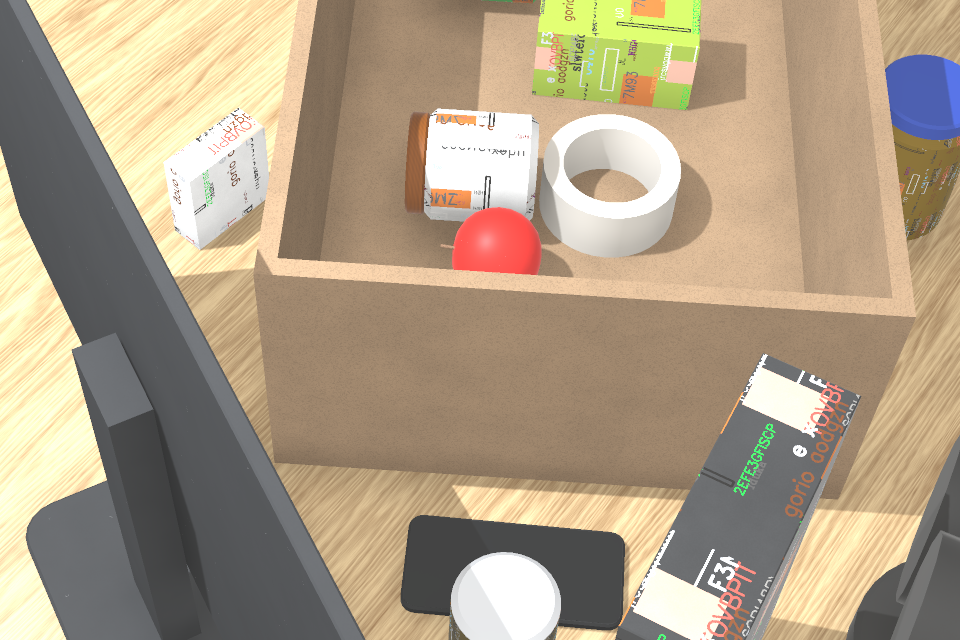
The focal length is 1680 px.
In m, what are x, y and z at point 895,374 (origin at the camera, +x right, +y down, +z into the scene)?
(0.311, 0.041, 1.253)

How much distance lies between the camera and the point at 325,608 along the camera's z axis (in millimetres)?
629

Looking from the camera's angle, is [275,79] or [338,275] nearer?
[338,275]

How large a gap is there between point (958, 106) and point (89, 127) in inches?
28.02

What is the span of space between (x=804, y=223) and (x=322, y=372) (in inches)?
17.02

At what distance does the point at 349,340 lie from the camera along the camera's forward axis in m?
1.060

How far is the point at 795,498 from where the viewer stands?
2.776 ft

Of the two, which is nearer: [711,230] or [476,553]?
[476,553]

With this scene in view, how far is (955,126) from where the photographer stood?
4.013 ft

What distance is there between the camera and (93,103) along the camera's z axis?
138.0cm

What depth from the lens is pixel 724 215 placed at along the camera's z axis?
1.333 m

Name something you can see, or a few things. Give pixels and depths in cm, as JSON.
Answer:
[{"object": "phone", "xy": [558, 549], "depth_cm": 114.6}]

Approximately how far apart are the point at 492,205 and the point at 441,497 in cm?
23.3

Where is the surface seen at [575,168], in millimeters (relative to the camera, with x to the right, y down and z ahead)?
(77, -121, 1343)

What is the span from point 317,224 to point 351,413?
185 mm

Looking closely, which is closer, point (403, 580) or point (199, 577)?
point (199, 577)

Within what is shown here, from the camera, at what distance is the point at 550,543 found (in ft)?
3.768

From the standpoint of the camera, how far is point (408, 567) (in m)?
1.133
